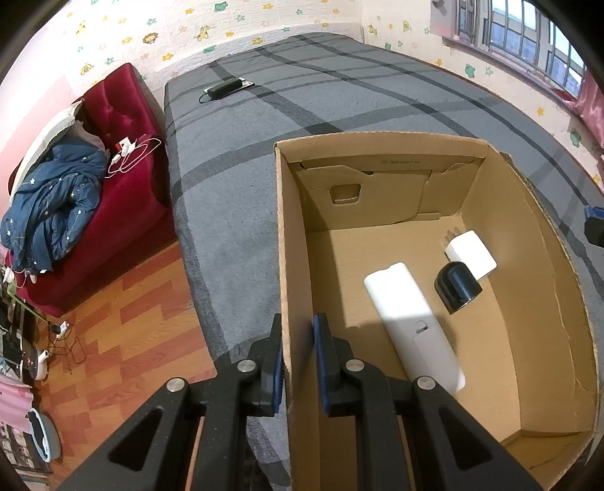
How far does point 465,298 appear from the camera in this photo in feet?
0.537

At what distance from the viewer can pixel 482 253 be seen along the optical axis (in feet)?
0.614

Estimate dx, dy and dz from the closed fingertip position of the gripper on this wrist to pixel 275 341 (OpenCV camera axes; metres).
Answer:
(-0.009, -0.001, -0.038)

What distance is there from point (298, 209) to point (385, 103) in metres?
0.482

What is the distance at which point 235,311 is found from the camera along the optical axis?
0.716 feet

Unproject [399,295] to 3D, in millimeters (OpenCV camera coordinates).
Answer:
(90, 30, 190)

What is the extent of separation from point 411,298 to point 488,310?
0.101 meters

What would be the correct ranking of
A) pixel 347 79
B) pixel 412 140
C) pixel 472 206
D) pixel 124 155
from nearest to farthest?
pixel 412 140 < pixel 472 206 < pixel 347 79 < pixel 124 155

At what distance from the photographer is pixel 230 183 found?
32.1 cm

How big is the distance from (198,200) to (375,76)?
734mm

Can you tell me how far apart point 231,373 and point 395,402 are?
0.189 ft

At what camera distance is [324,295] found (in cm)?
21.5

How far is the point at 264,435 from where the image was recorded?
15.8 centimetres

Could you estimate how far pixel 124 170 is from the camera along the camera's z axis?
2.669ft

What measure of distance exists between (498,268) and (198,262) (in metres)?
0.342

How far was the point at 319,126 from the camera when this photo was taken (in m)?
0.391

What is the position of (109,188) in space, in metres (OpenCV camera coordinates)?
(-0.865, -0.333, 0.767)

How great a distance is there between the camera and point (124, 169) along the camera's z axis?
2.673 feet

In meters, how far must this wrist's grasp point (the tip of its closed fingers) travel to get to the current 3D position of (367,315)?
0.096

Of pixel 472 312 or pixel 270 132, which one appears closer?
pixel 472 312

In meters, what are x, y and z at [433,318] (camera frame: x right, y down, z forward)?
(0.117, 0.049, 0.172)

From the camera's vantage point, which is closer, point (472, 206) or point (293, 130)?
point (472, 206)

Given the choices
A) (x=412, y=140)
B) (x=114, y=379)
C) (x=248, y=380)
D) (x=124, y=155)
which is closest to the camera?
(x=248, y=380)

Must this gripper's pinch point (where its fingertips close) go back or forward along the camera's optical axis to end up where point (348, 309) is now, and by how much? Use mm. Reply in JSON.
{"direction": "forward", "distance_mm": 76}

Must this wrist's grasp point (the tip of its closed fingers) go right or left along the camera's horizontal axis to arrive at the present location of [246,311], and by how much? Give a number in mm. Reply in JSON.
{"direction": "left", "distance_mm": 49}

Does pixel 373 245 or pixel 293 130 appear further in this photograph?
pixel 293 130

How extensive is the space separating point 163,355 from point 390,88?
1235mm
